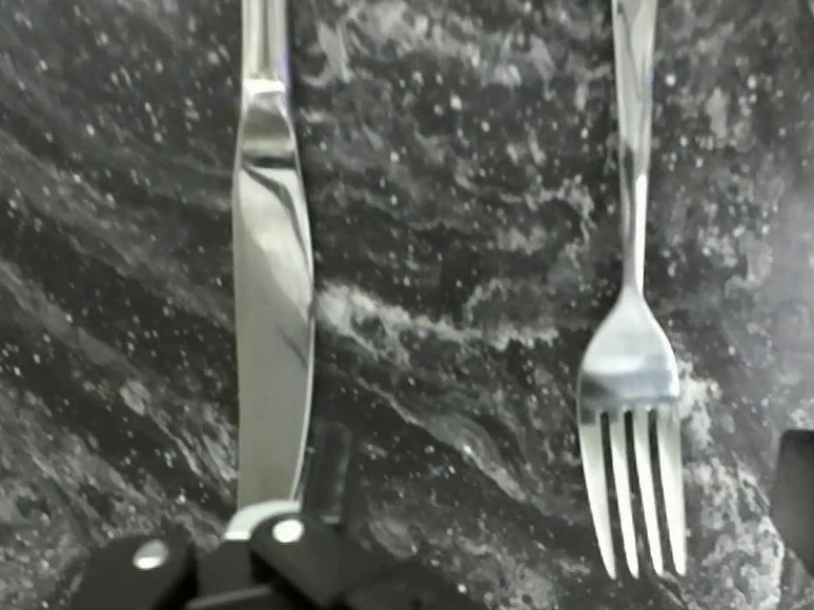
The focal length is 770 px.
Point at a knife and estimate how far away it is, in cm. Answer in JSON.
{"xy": [275, 256], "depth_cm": 19.6}
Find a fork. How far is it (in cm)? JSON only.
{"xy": [629, 366], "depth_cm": 20.3}
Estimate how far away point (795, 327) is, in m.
0.203
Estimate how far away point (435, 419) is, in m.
0.210
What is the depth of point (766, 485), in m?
0.213
